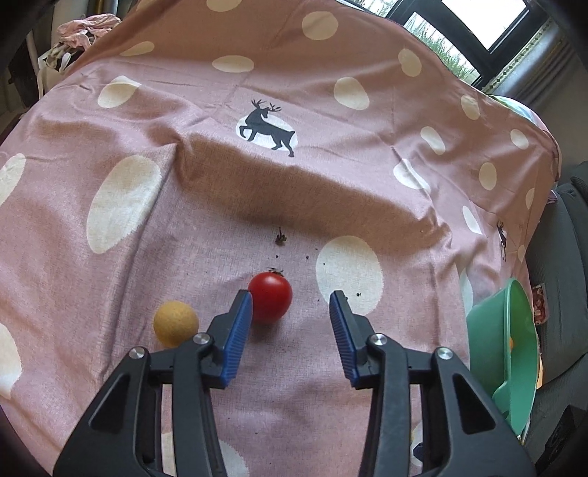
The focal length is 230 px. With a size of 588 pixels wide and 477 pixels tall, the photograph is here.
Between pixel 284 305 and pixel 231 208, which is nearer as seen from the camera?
pixel 284 305

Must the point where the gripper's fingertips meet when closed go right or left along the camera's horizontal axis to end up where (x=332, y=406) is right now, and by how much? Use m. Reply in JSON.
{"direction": "right", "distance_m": 0.026}

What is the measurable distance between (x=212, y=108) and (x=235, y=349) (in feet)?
0.769

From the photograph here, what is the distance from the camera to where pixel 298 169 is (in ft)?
0.533

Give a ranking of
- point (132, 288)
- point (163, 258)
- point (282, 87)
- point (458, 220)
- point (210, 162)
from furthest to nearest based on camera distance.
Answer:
point (458, 220)
point (282, 87)
point (210, 162)
point (163, 258)
point (132, 288)

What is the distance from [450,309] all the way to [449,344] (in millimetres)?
34

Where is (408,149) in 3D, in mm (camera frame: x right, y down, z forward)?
(185, -147, 310)

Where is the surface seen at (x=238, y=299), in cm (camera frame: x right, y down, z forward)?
(-2.8, 3.0, 10.7)

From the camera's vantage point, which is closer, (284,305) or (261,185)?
(284,305)

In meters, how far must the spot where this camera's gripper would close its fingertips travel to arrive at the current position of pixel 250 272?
0.037

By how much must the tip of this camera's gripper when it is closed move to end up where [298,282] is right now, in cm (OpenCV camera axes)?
(0.3, -0.4, 2.9)

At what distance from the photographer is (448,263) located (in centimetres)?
18.8

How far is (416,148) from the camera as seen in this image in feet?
1.064

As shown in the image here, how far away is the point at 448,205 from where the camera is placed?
0.309 meters

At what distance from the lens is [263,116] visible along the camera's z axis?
22.7 cm

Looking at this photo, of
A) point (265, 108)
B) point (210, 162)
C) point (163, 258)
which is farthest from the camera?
point (265, 108)

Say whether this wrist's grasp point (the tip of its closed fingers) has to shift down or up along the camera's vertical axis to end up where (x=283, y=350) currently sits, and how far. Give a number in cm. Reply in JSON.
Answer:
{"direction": "down", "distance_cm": 3.7}

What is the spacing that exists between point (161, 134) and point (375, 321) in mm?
227

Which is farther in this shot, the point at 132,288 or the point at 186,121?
the point at 186,121

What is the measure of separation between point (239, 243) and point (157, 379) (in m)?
0.106

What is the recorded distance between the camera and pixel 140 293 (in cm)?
10.3

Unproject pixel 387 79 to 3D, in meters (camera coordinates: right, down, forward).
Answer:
(0.172, -0.297, 0.314)

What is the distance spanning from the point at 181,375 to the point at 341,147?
0.265m

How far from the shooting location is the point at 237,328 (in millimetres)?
88

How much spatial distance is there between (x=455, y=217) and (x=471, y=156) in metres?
0.230

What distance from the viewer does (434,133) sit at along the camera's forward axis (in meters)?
0.358

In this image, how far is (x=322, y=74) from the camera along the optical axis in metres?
0.292
